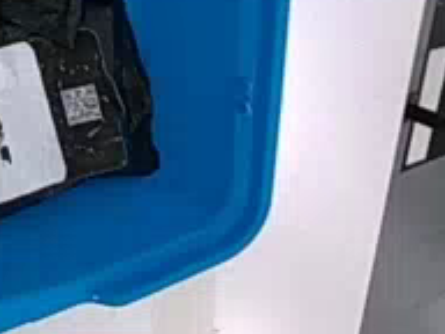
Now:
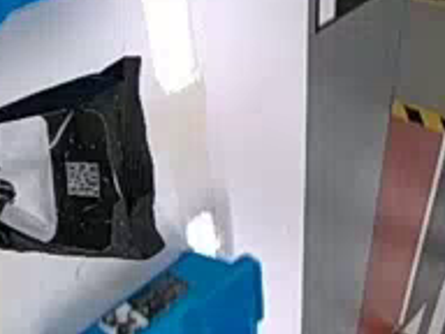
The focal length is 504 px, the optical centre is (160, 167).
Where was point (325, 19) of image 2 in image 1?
[414, 160]
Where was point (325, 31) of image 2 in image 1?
[411, 171]
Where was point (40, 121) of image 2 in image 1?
moved
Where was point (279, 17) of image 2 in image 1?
[334, 264]
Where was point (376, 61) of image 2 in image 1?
out of view
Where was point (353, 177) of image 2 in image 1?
[418, 326]
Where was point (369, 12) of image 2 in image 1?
out of view
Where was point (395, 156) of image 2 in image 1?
out of view
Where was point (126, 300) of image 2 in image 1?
out of view
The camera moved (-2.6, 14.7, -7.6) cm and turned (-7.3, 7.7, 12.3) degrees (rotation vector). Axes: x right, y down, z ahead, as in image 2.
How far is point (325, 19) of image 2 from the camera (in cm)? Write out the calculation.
In image 1: (414, 160)
Lens distortion: small
Corrected for the turn = (414, 160) rotated by (7.3, -7.7, -12.3) degrees = (324, 53)
Disparity in y = 53 - 19 = 34 px
Pixels from centre = 53 - 167 = -114 px
Depth = (focal length * move down - pixels from centre * move ahead) / disparity = (504 * 14.7 - (-114) * (-7.6)) / 34 = (7408.8 - 866.4) / 34 = 6542.4 / 34 = 192.4 cm
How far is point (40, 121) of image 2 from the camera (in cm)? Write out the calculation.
In image 1: it moved, so can't triangulate
Depth by eye: about 19.4 cm
